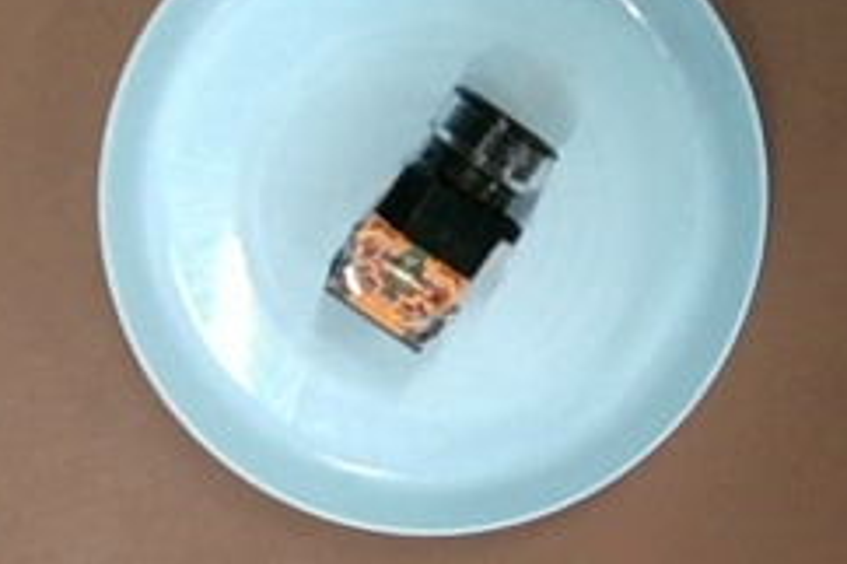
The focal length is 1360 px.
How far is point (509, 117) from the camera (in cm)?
35.8
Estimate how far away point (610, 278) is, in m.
0.39
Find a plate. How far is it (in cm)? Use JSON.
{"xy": [299, 57], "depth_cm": 38.1}
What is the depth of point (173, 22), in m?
0.37
